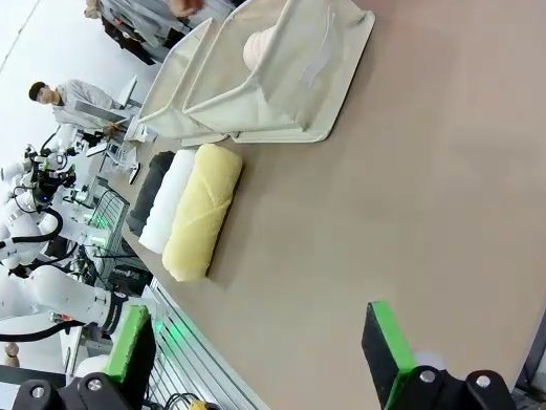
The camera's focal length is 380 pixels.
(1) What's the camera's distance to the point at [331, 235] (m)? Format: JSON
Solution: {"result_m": 0.416}
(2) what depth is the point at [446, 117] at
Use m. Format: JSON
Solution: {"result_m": 0.344}
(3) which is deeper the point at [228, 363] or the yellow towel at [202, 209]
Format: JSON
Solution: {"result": "yellow towel at [202, 209]"}
